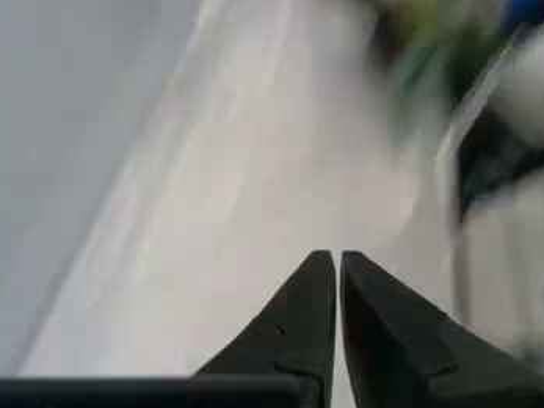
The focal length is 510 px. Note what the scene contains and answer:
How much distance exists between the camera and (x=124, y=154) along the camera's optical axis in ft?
0.976

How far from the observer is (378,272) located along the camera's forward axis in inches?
3.66

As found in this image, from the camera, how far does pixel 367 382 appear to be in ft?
0.265

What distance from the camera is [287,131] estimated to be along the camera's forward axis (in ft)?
1.305

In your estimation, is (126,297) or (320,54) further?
(320,54)

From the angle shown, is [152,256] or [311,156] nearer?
[152,256]

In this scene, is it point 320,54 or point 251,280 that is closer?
point 251,280

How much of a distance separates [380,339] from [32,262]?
0.704ft

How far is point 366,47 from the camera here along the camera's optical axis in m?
0.526

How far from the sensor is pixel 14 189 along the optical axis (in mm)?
251

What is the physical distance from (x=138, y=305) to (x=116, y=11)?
187 millimetres

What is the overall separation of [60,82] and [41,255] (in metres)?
0.099

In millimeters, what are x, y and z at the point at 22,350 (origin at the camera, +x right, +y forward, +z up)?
(-110, 230, -65)

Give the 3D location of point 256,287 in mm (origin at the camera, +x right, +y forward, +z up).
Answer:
(-9, 323, -53)

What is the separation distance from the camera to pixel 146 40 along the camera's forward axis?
0.334 m

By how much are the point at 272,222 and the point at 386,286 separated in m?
0.268

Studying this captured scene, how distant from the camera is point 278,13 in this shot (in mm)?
441

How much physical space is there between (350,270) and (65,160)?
0.220 meters

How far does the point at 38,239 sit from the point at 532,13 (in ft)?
1.822

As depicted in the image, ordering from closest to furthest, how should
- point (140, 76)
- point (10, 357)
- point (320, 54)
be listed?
point (10, 357) < point (140, 76) < point (320, 54)

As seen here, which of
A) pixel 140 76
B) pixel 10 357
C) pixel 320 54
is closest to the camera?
pixel 10 357

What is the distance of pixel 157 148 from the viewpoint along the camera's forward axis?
314 mm

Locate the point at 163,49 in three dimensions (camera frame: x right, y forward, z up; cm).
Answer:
(-7.3, 34.1, 10.4)
